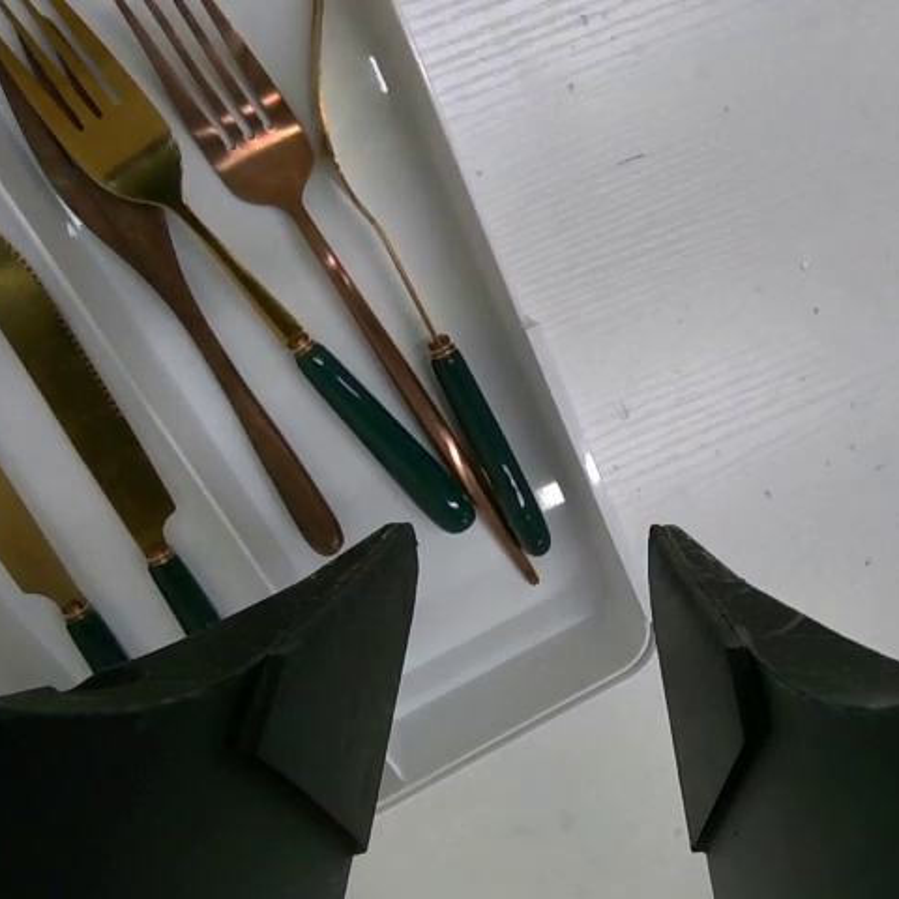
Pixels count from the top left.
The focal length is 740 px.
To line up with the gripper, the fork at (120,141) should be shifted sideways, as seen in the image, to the right.
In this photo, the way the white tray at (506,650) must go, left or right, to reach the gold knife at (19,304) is left.
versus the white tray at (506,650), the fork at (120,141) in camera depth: closer
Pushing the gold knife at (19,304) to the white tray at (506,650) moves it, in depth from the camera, farther
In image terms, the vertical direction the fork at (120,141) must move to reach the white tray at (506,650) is down.
